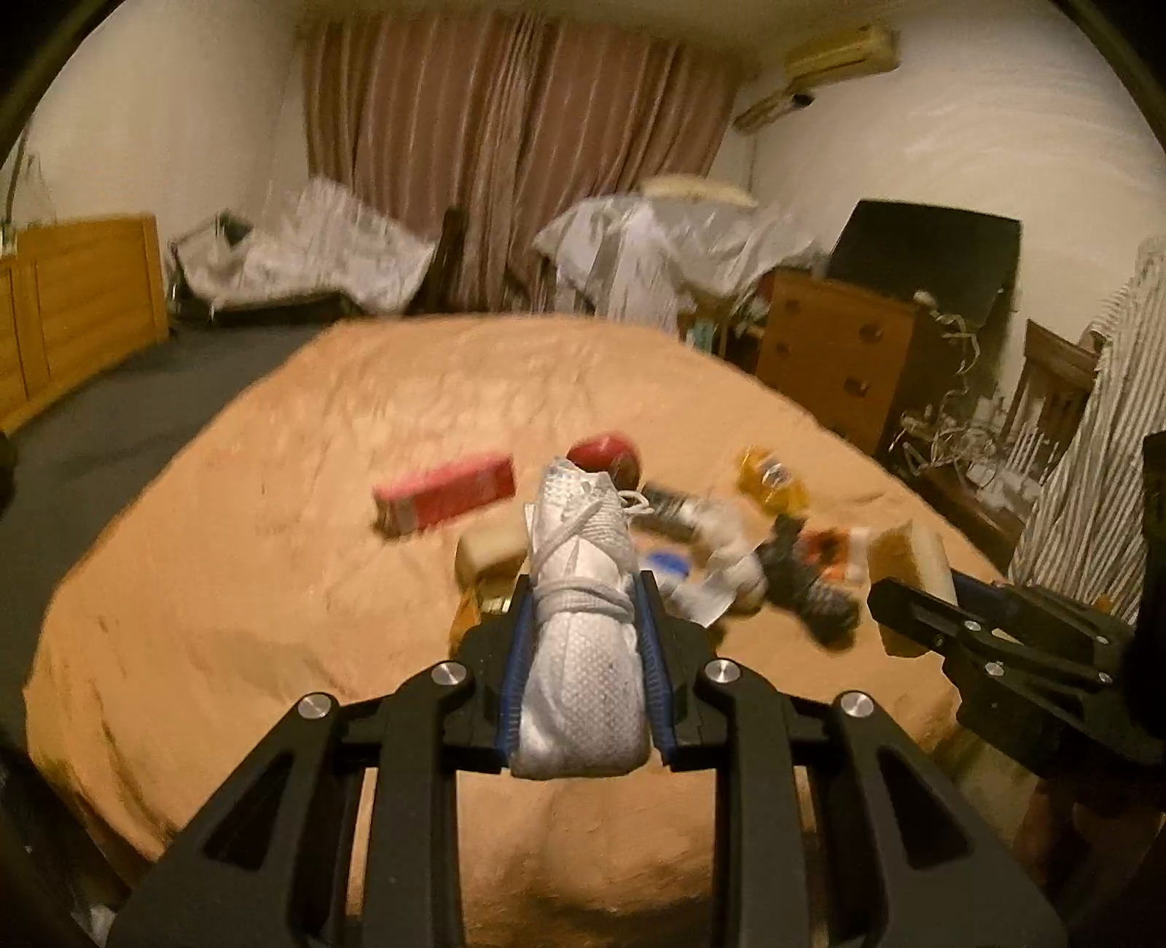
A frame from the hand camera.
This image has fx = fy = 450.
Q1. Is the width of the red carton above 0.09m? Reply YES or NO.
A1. NO

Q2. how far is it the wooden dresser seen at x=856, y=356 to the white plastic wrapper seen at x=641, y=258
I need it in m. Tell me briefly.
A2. 1.06m

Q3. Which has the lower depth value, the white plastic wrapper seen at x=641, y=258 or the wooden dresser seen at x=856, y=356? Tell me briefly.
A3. Looks like the wooden dresser.

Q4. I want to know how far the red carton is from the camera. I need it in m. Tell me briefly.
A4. It's about 0.37m away.

